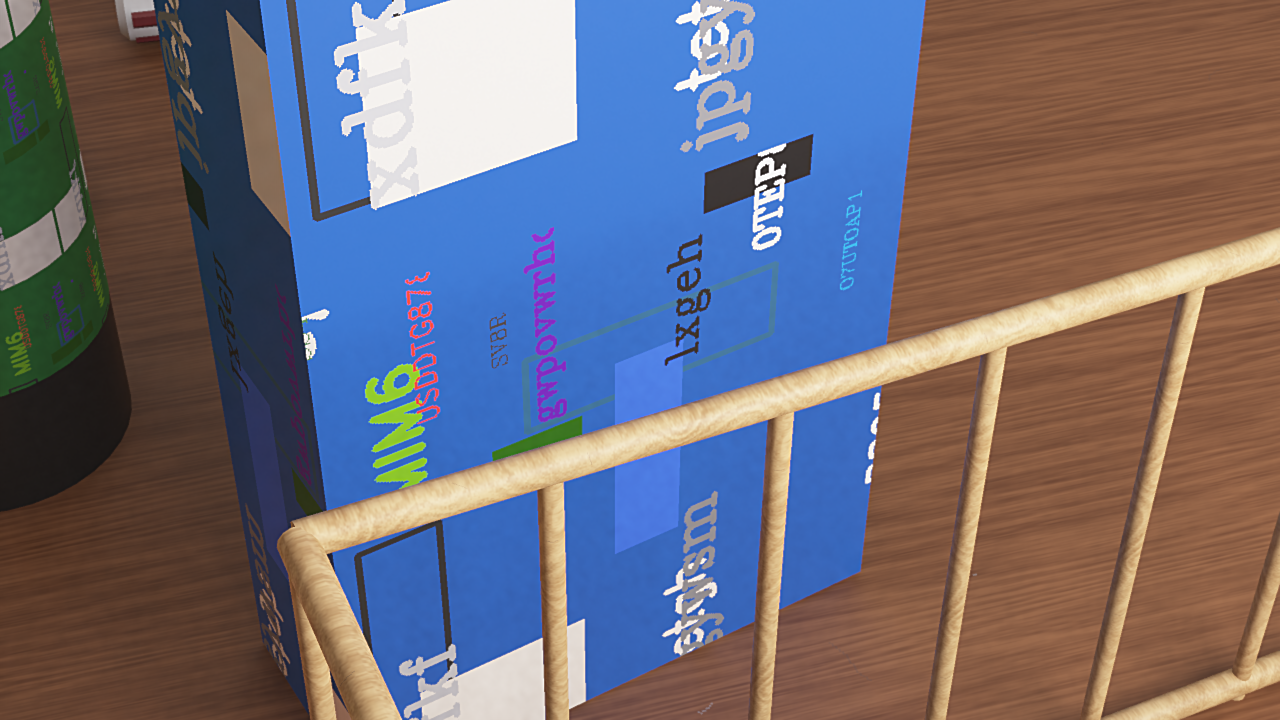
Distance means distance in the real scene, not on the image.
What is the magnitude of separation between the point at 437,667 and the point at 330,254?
4.97 inches

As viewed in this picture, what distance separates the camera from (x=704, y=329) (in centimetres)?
44.6

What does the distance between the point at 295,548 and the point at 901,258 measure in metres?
0.346

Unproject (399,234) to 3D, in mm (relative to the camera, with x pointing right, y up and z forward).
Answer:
(-46, 24, 382)

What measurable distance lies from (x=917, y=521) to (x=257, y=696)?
0.600ft

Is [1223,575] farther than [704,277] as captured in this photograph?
Yes

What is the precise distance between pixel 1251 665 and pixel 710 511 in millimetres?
140

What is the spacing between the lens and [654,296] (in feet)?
1.415

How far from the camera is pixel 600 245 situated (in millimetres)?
413

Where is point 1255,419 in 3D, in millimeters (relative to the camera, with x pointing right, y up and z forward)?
(179, -17, 586)

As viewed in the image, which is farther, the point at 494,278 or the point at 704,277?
the point at 704,277

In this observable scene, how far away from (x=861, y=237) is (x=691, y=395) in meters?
0.053

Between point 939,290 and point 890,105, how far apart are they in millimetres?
199

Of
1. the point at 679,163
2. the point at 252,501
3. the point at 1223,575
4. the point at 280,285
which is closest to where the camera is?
the point at 280,285

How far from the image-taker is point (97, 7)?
75.5 centimetres

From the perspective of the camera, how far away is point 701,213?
1.392ft

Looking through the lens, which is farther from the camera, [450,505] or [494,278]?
[494,278]

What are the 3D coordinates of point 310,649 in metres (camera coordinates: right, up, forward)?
(-0.058, -0.051, 0.352)

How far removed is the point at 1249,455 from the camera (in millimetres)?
574

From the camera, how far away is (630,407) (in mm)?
448

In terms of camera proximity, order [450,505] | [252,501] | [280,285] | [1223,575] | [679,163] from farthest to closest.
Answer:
[1223,575]
[252,501]
[679,163]
[280,285]
[450,505]

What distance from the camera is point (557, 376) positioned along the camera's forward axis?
0.429m

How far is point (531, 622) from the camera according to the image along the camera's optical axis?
1.551 ft
